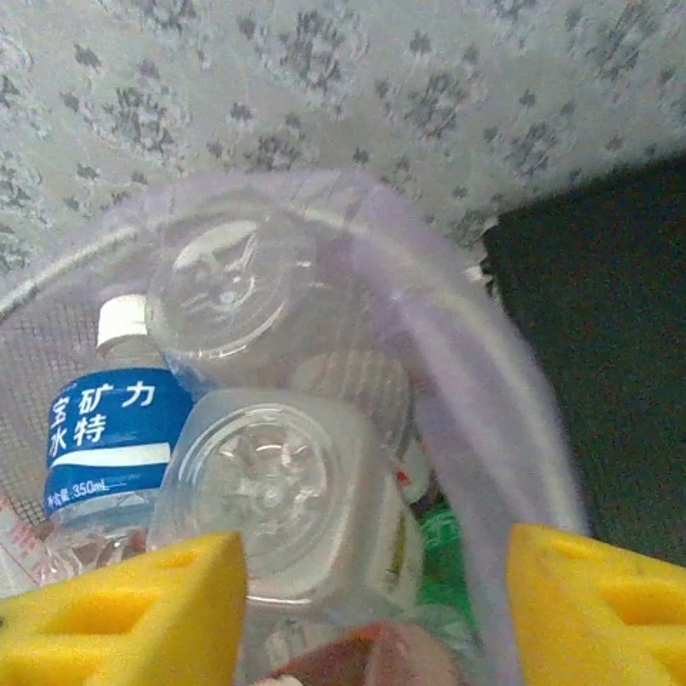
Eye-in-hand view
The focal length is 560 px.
how much to move the arm left or right and up or down so it lines up with the bin seen at 476,359
Answer:
26 millimeters right and 9 millimeters up
How far are the fingers' ends from the flat black box seen at 668,372?
Answer:
306 millimeters
how far is the bin seen at 476,359 in front of gripper along the direction its pointing
Answer:
55 millimeters
Euclidean distance, fingertips → the blue-labelled bottle seen at 109,429?
Answer:
133 millimeters
